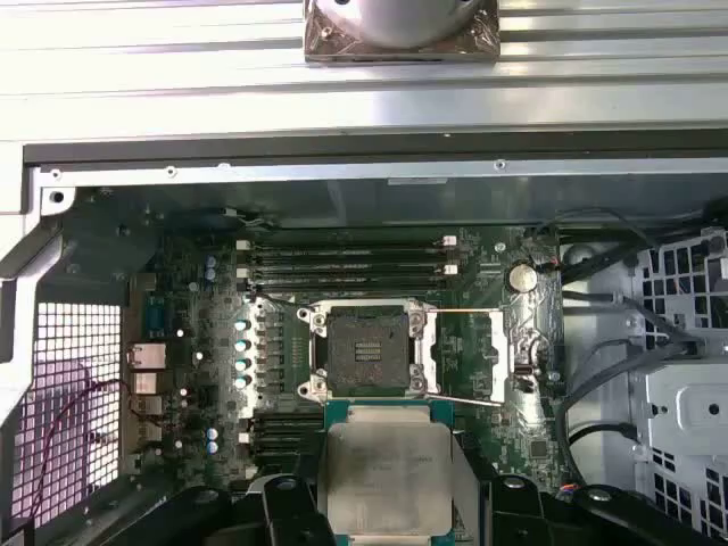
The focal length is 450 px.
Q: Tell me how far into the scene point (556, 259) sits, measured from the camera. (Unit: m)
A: 0.325
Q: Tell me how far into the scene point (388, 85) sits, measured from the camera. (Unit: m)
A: 0.369
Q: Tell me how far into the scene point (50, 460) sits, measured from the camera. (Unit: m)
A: 0.231
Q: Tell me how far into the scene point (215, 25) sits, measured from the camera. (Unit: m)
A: 0.374
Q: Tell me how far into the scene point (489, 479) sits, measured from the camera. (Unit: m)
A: 0.115
